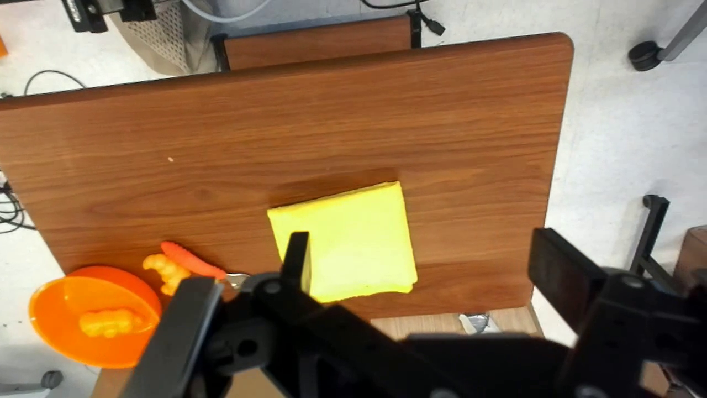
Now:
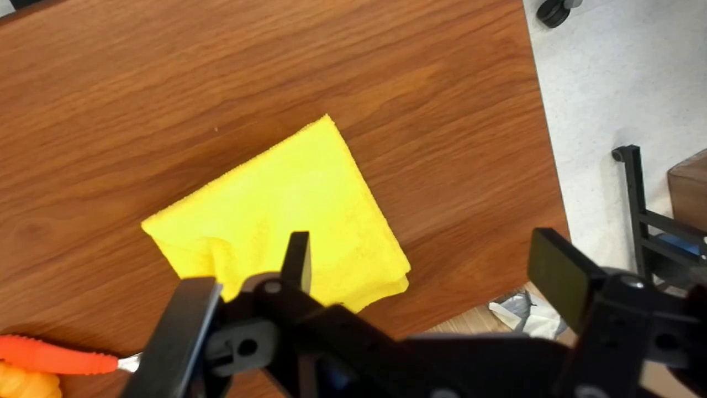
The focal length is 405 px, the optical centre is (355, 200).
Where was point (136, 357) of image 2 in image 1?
[236, 274]
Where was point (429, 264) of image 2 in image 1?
[430, 280]
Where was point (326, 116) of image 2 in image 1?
[397, 181]
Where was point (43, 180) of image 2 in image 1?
[220, 168]
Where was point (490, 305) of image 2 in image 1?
[460, 315]
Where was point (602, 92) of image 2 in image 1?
[660, 141]
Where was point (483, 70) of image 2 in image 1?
[511, 181]
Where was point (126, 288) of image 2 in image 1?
[244, 237]
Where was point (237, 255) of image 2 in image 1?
[316, 243]
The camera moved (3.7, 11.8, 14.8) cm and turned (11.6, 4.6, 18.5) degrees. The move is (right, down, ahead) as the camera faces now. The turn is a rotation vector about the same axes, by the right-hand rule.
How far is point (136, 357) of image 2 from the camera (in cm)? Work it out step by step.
In image 1: (236, 274)
Lens distortion: small
With the camera's turn undone = (236, 274) rotated by (-11.6, -4.6, -18.5) degrees = (237, 409)
Shift in x = 237 - 136 = 101 px
Pixels from centre = 237 - 355 = -118 px
Depth = (focal length × move right - pixels from centre × move ahead) / shift = (405 × 3.7 - (-118) × 14.8) / 101 = (1498.5 - (-1746.4)) / 101 = 3244.9 / 101 = 32.1 cm
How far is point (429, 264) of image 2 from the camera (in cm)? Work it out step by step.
In image 1: (430, 280)
Lens distortion: small
With the camera's turn undone = (430, 280) rotated by (-11.6, -4.6, -18.5) degrees = (436, 342)
Shift in y = 342 - 264 = 78 px
Pixels from centre = 342 - 200 = 142 px
Depth = (focal length × move down - pixels from centre × move ahead) / shift = (405 × 11.8 - 142 × 14.8) / 78 = (4779 - 2101.6) / 78 = 2677.4 / 78 = 34.3 cm
